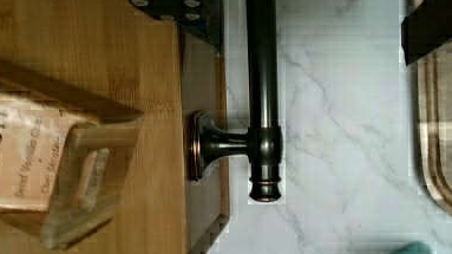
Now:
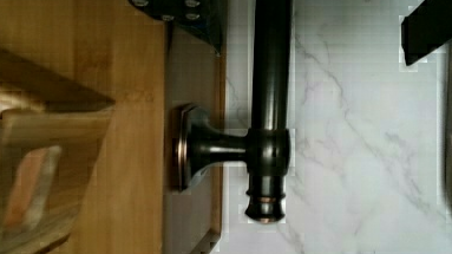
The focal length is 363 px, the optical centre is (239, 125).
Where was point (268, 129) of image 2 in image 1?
[264, 127]
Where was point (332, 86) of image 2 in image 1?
[316, 88]
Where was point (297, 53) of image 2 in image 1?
[285, 62]
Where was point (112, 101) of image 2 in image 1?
[141, 112]
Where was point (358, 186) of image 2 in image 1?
[343, 170]
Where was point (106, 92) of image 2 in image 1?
[136, 106]
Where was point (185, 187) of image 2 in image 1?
[200, 177]
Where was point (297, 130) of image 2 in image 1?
[289, 126]
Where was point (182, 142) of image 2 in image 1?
[196, 141]
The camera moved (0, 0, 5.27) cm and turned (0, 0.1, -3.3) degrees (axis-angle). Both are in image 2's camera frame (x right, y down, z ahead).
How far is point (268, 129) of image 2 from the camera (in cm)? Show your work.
Match in image 1: (264, 127)
Lens distortion: small
With the camera's turn undone = (264, 127) rotated by (0, -0.1, 3.3) degrees = (263, 128)
Parallax in x = 263 - 268 = -5 px, too small to triangulate
Estimated depth ≈ 20.8 cm
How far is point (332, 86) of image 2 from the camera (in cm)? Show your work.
Match in image 1: (316, 88)
Lens distortion: small
With the camera's turn undone = (316, 88) rotated by (0, -0.1, 3.3) degrees = (317, 92)
Parallax in x = 317 - 332 = -15 px
Pixels from centre = 317 - 239 = 78 px
Depth = (focal length * move right - pixels from centre * move ahead) / parallax = (363 * 0 - 78 * 5.27) / (-15) = (0 - 411.06) / (-15) = -411.06 / (-15) = 27.4 cm
